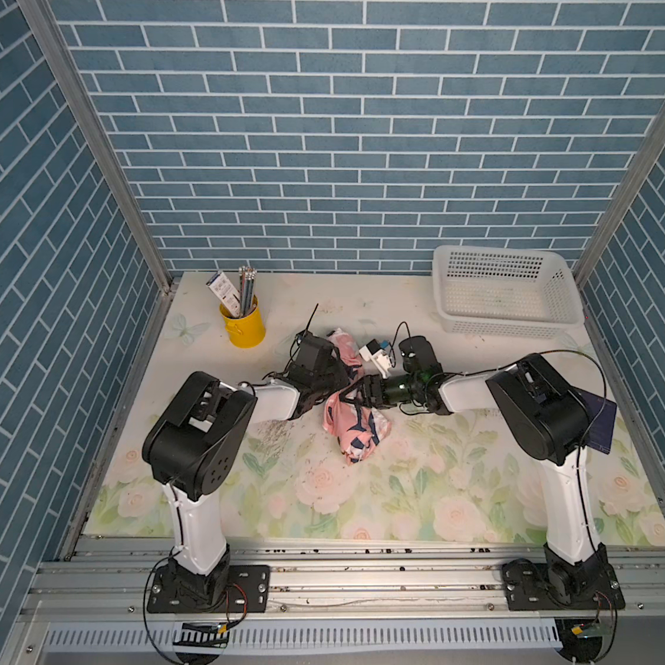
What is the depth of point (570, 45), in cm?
81.6
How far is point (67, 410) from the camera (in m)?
0.84
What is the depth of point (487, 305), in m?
1.17
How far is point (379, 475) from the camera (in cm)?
88.2
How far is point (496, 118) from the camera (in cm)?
91.1
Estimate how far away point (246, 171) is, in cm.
100.6
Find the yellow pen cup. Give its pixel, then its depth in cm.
(246, 331), 102.3 cm
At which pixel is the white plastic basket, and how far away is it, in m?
(489, 292), 1.214 m
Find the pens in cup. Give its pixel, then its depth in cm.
(246, 276), 100.1 cm
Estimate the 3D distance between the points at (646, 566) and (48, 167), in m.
1.31
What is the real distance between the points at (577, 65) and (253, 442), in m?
1.00
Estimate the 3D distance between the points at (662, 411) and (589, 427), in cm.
50.8
